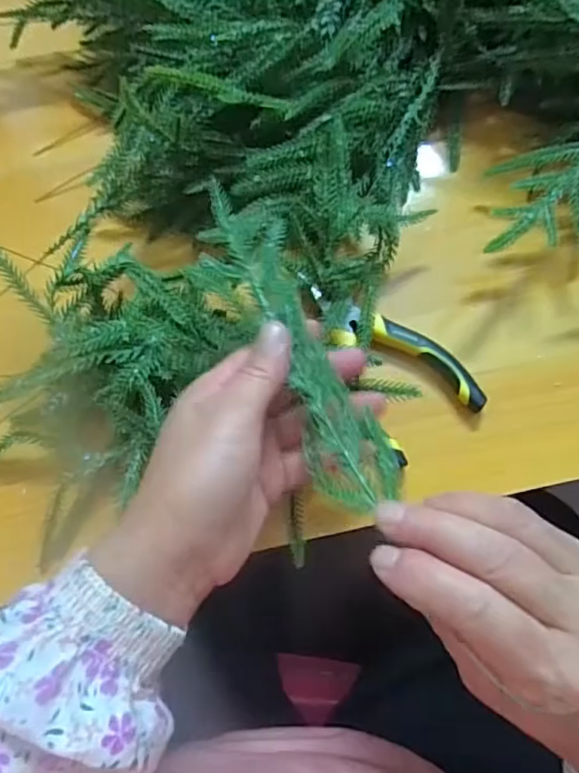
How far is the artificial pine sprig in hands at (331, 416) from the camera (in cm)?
30.6
